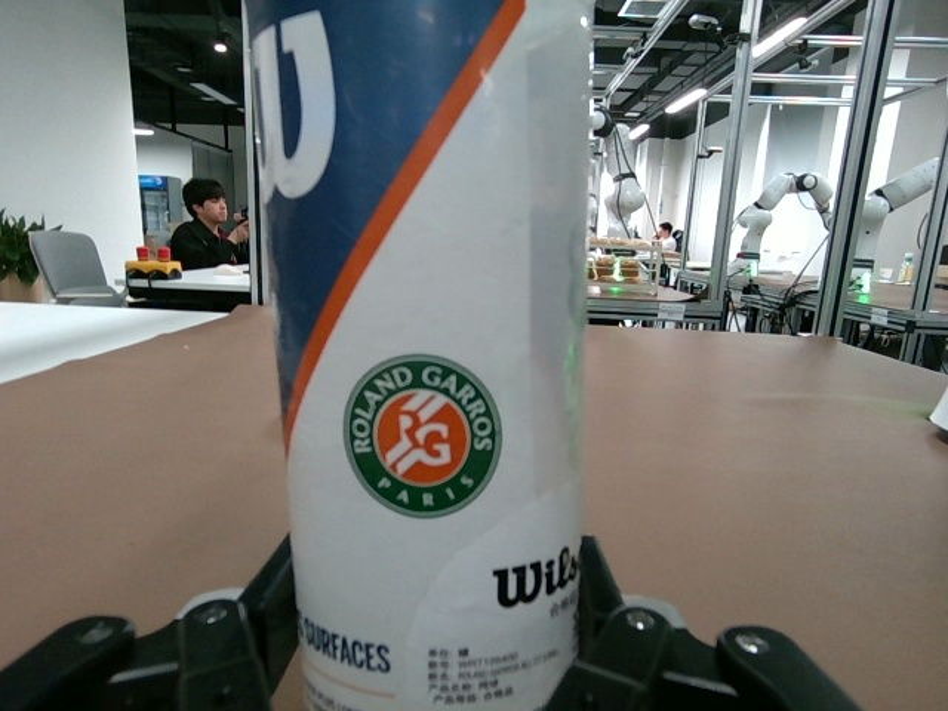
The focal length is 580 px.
Question: What's the straight-line gap from fingertip to the can at (422, 125)?
Answer: The gap between the jaw tips and the can at (422, 125) is about 4.8 inches.

